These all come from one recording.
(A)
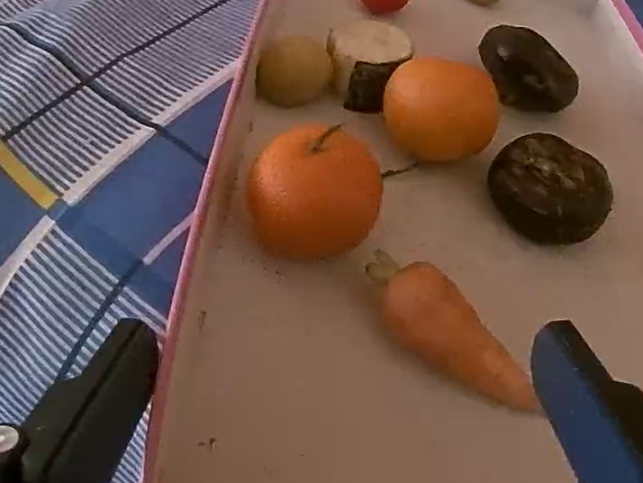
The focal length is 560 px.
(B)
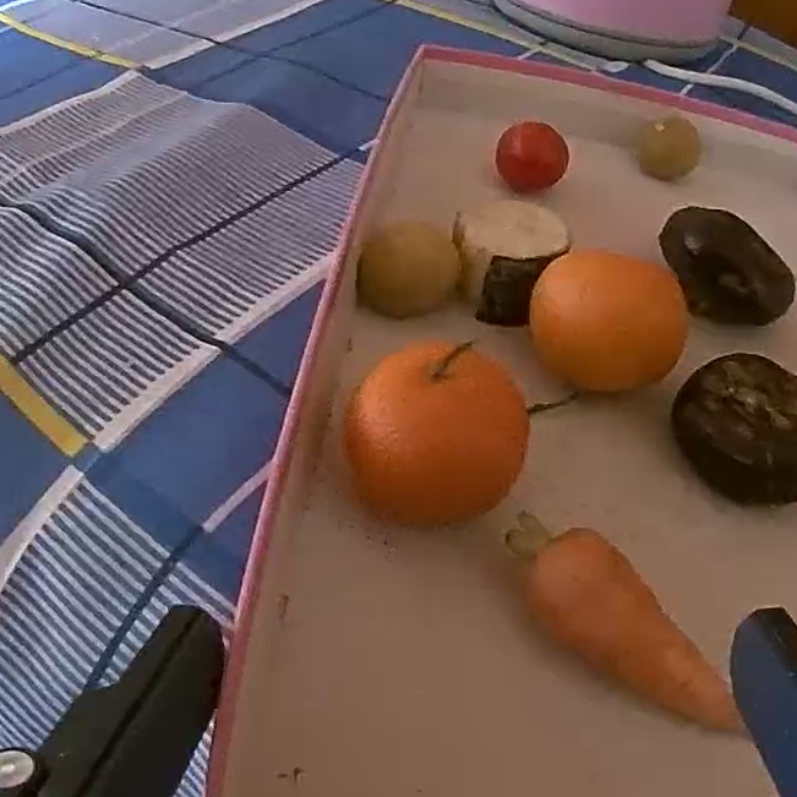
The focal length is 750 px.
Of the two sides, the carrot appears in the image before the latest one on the right.
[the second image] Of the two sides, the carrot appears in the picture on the right.
